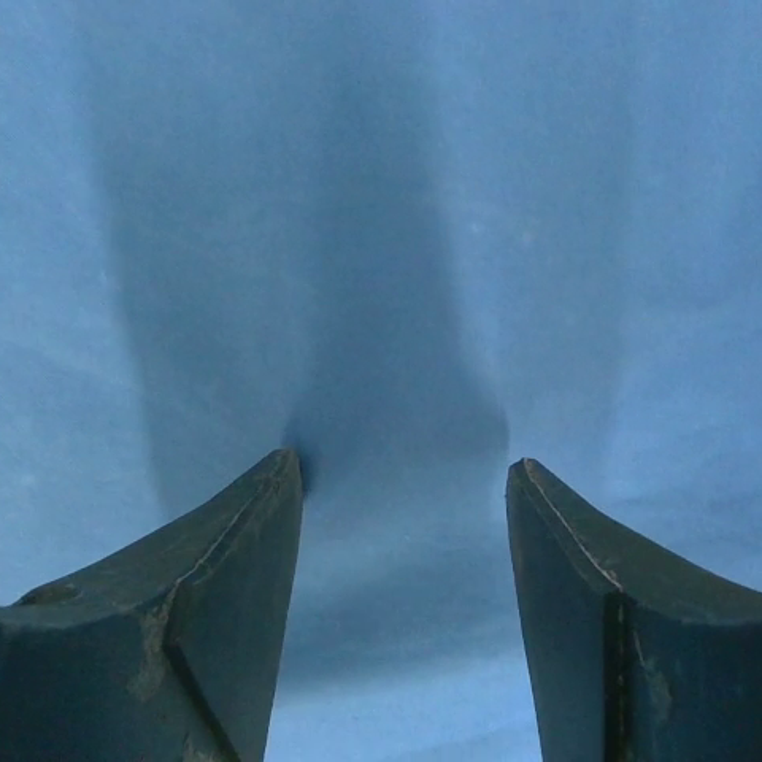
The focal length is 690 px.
[INFO] fingertips to the blue cloth seen at (435,238) along approach axis: 3 cm.
